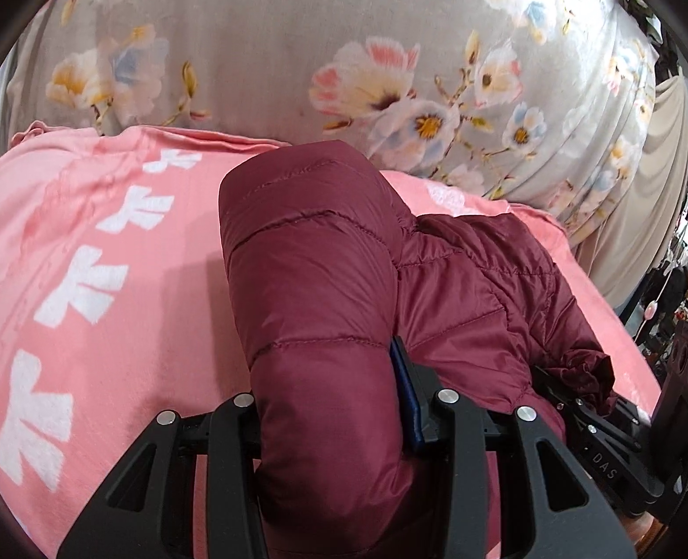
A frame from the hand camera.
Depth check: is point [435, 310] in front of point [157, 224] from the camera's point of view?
Yes.
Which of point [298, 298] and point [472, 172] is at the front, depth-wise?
Point [298, 298].
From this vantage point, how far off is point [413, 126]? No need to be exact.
0.48 m.
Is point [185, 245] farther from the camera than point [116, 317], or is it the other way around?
Point [185, 245].
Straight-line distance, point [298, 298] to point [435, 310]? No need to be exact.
0.09 m.
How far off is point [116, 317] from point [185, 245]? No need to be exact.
0.12 m.
